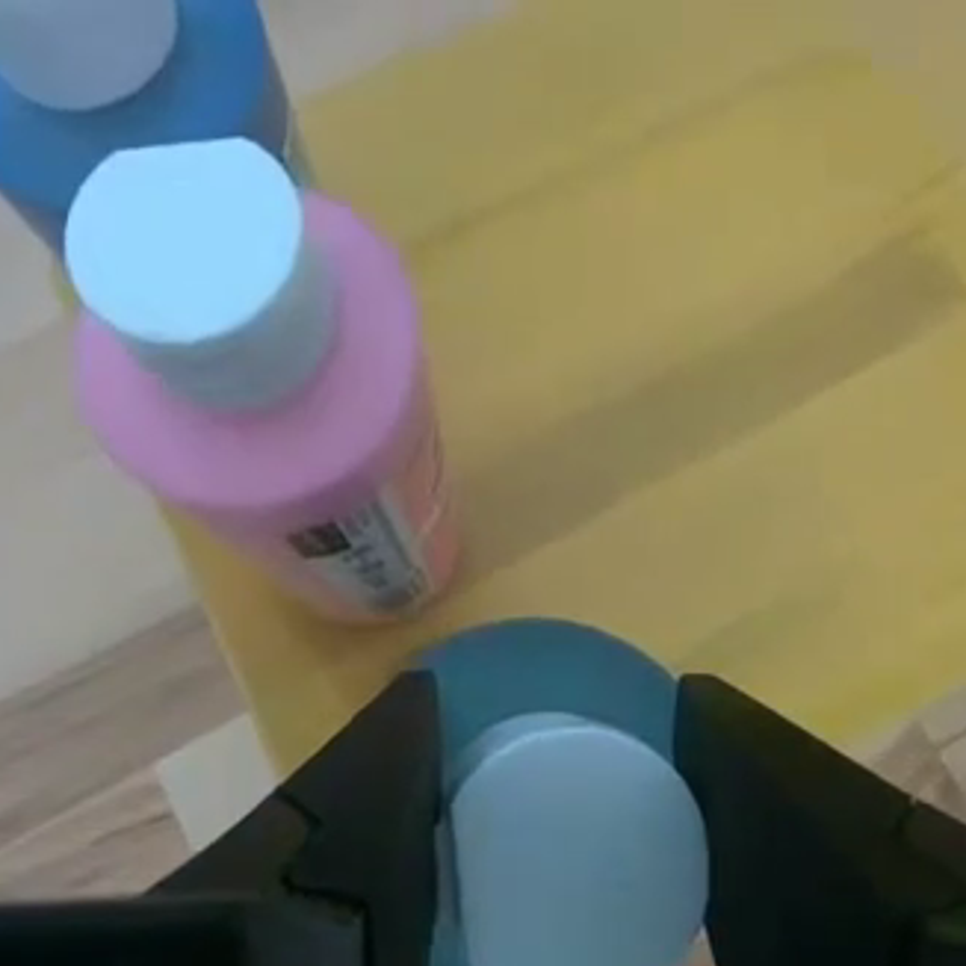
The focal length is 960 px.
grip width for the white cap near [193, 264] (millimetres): 24
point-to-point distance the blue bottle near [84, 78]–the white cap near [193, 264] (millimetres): 46
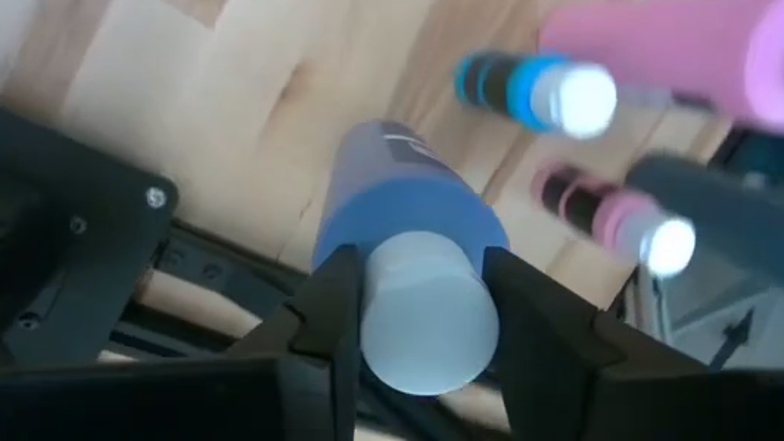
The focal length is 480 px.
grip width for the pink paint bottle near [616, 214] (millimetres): 31
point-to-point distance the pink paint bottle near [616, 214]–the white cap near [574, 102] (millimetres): 78
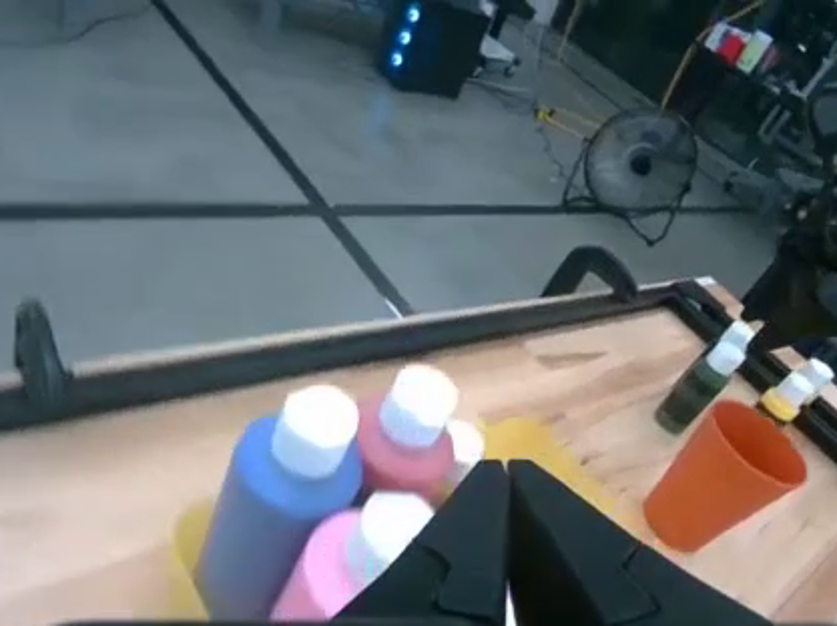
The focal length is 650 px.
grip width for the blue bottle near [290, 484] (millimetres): 38
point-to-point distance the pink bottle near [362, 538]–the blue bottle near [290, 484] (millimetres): 43
